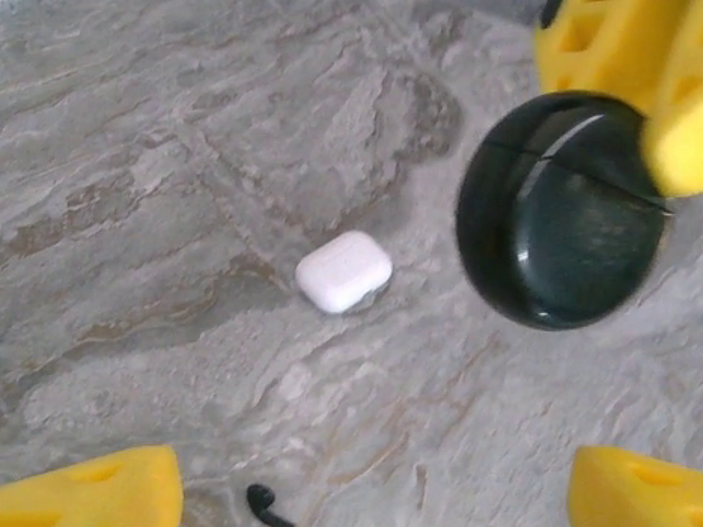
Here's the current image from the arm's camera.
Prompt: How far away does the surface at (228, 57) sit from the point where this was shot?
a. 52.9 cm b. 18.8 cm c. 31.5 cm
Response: a

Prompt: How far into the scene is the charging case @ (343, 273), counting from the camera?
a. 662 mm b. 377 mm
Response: b

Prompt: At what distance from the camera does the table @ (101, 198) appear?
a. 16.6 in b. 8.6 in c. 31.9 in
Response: a

